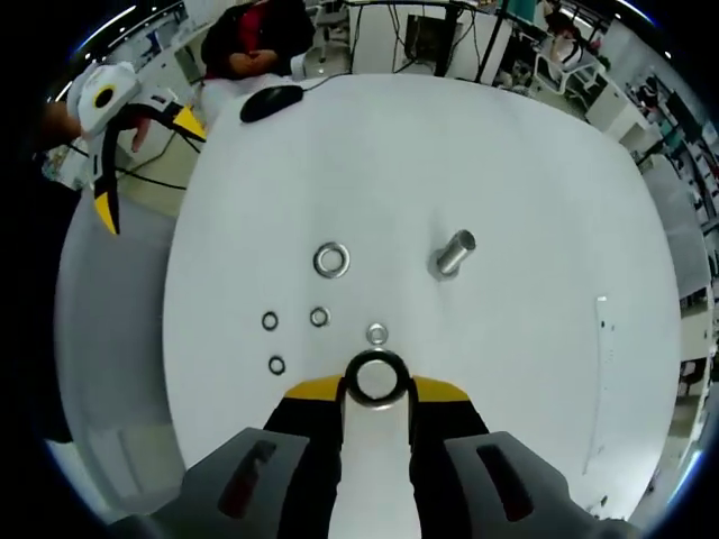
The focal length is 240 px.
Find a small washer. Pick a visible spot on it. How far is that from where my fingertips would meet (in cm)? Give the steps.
Where the fingertips would meet: at (375, 384), depth ≈ 12.5 cm
Small washer: at (330, 247), depth ≈ 23.4 cm
Ahead = object depth − fingertip depth = 23.4 − 12.5 = 10.9 cm
Right of the fingertips ≈ -4.1 cm
Down from the fingertips ≈ -8.9 cm
Straight-line distance = √(ahead² + right² + down²) = √(10.9² + (-4.1)² + (-8.9)²) = 14.7 cm
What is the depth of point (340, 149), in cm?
26.9
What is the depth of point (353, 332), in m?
0.212
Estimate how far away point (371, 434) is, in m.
0.186
